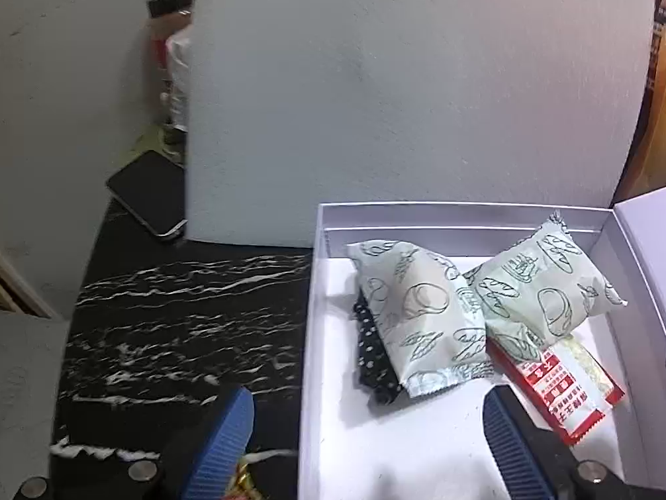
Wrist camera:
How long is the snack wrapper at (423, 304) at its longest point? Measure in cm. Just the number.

8.5

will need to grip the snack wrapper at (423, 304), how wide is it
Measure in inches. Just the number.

2.4

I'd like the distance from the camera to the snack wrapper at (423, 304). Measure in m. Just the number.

0.211

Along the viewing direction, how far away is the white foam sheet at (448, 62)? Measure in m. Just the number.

0.233

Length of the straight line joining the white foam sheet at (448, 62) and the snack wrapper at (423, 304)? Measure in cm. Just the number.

15.5

